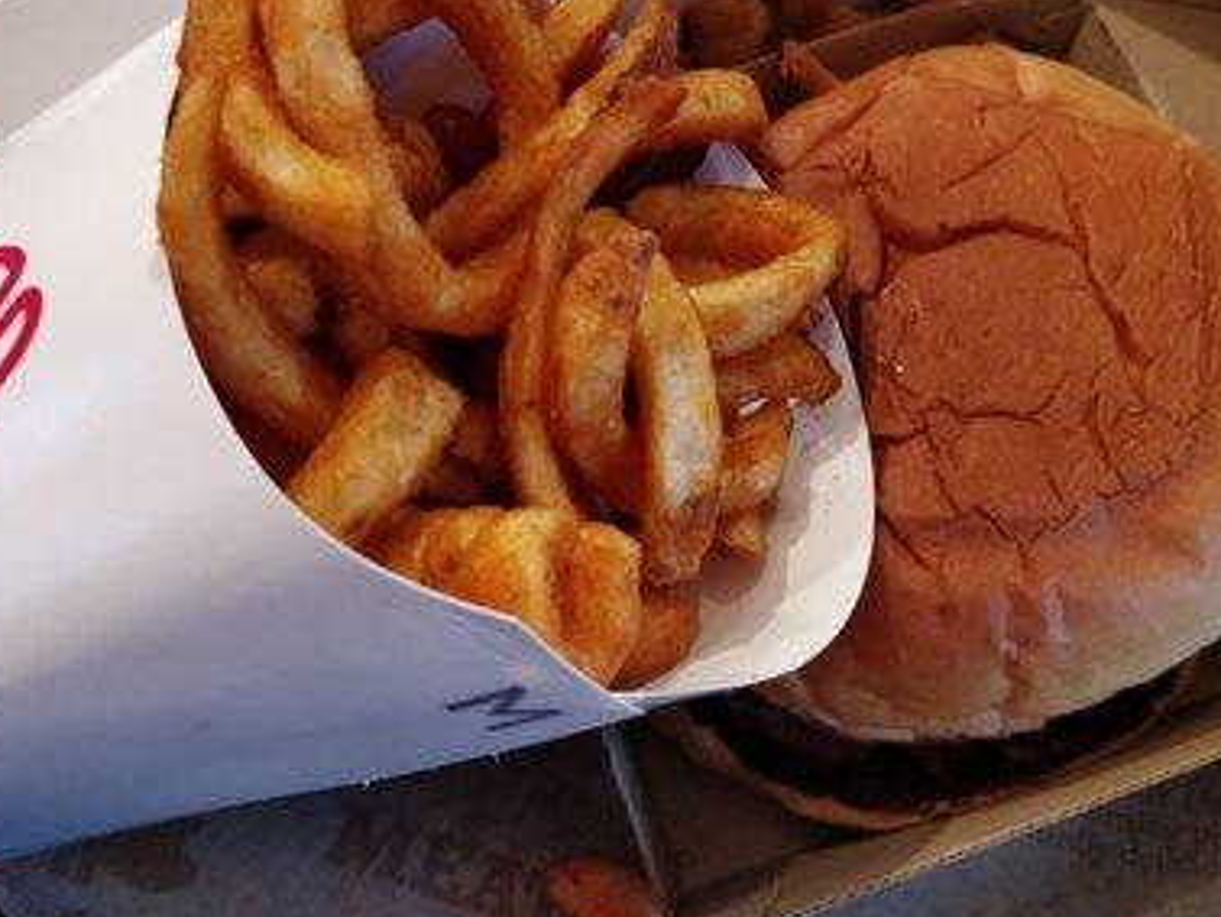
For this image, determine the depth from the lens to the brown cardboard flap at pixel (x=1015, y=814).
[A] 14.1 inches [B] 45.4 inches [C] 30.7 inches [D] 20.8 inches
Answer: [A]
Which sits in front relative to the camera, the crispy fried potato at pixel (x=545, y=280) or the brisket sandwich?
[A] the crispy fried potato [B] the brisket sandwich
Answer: [A]
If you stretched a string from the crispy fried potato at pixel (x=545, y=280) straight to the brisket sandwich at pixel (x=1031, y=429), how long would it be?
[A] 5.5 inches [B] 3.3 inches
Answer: [B]
